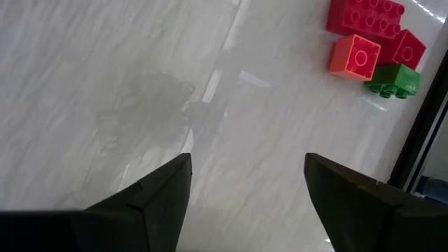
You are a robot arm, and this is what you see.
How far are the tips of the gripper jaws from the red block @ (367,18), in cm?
Around 18.7 cm.
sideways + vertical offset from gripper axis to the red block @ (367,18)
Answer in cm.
11.7 cm right / 7.5 cm up.
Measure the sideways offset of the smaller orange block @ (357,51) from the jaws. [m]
0.108 m right.
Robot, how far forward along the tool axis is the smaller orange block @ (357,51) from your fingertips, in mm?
Around 116 mm.
